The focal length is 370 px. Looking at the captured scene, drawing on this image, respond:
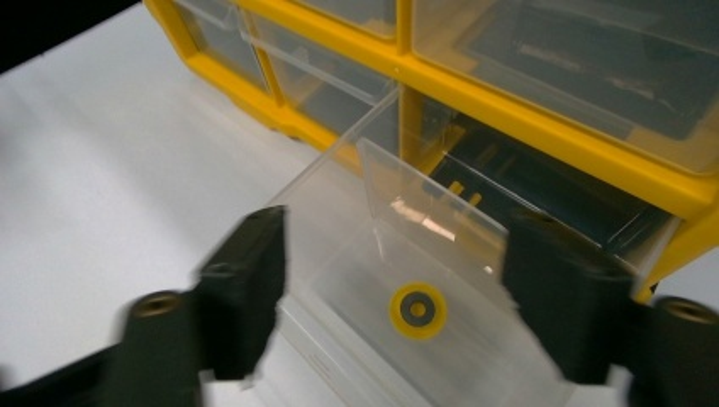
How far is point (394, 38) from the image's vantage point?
0.526ft

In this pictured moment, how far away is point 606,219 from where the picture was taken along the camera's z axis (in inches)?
8.06

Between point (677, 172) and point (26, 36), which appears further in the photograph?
point (26, 36)

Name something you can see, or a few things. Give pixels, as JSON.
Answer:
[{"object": "clear divider", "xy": [424, 211]}]

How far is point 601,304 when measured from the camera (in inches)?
2.72

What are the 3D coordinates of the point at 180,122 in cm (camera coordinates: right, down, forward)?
(-16.0, -7.2, 32.9)

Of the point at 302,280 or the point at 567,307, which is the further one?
the point at 302,280

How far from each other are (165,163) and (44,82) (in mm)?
213

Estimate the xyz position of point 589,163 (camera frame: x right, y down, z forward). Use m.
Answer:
(0.082, -0.014, 0.131)

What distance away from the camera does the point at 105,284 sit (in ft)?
0.824

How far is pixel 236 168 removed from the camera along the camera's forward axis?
0.293 meters

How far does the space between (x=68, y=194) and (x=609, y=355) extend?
0.368 metres

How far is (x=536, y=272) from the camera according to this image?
0.085 m

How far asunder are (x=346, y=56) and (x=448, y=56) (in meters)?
0.056

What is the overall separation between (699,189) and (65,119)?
46.0cm

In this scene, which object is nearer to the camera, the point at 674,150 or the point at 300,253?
the point at 674,150

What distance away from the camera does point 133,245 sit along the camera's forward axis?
26.6cm

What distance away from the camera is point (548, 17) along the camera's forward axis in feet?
0.369
